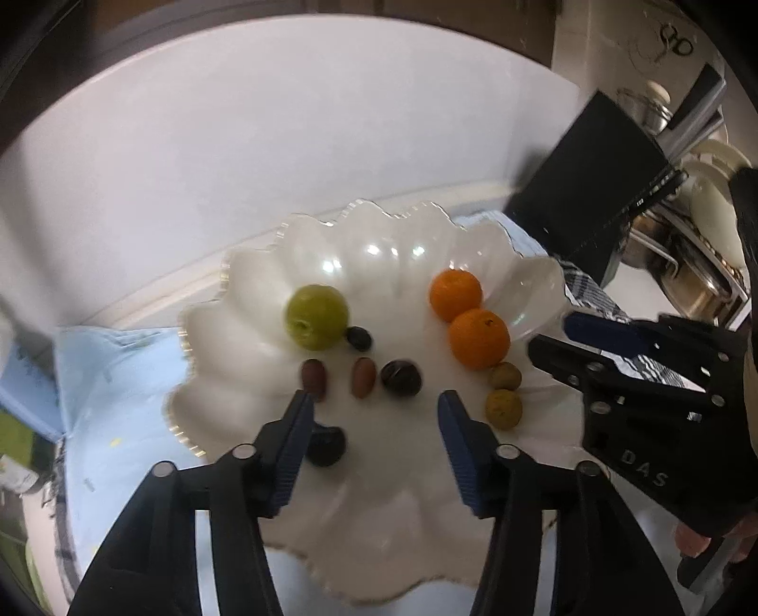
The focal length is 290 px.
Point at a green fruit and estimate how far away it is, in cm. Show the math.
Location: (317, 315)
Opposite edges: (316, 284), (316, 350)
Apparent size = 350 - 284 = 66 px
Real size: about 4.7 cm
Depth = focal length * real size / apparent size = 290 * 4.7 / 66 = 20.7 cm
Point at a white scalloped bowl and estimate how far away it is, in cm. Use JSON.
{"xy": [383, 522], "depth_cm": 13.0}
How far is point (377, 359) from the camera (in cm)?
22.0
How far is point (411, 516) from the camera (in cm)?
13.5
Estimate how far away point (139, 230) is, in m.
0.17
